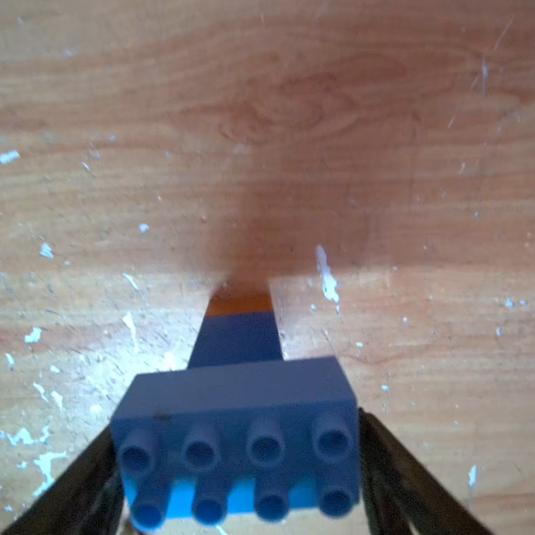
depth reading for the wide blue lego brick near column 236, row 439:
7.6 cm
